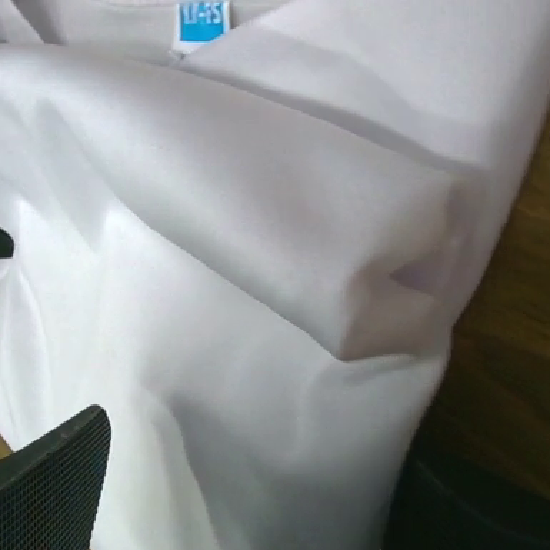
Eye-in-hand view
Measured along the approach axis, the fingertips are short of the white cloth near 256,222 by 0.6 cm.
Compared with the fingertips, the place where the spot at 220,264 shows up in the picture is higher.
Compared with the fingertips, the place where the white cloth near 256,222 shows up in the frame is higher.
